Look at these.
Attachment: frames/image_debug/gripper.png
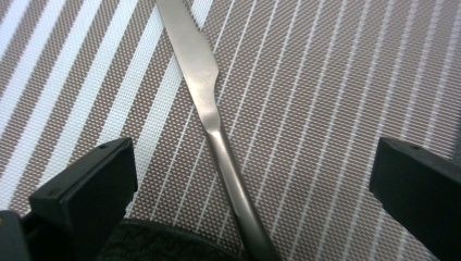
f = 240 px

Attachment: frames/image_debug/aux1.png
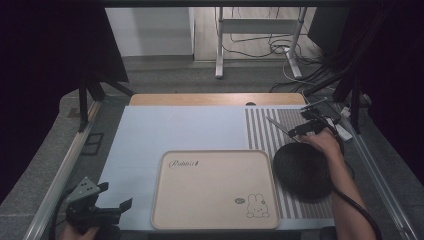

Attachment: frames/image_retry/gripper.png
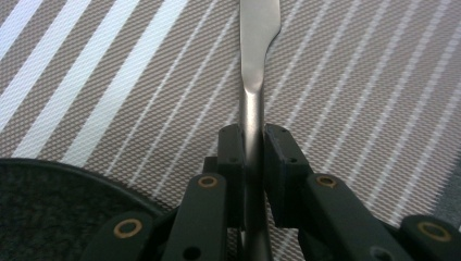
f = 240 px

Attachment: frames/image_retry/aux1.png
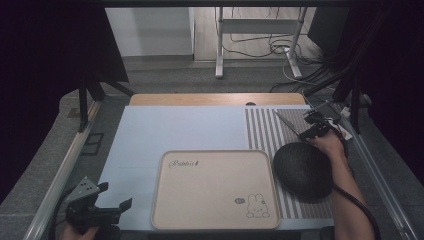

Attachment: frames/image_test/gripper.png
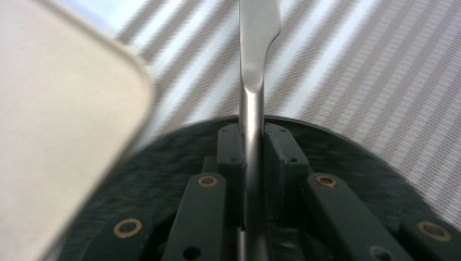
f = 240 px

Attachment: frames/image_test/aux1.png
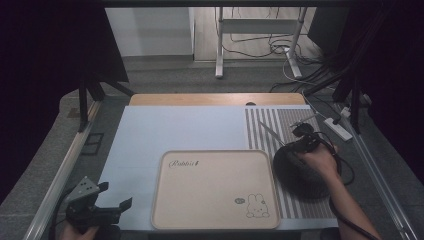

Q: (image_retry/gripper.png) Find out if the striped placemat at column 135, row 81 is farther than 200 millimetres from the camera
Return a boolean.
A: false
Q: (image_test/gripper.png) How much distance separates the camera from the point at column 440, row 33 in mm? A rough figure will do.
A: 153 millimetres
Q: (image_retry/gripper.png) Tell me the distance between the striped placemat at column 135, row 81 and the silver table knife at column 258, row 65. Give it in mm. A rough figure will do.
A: 63 millimetres
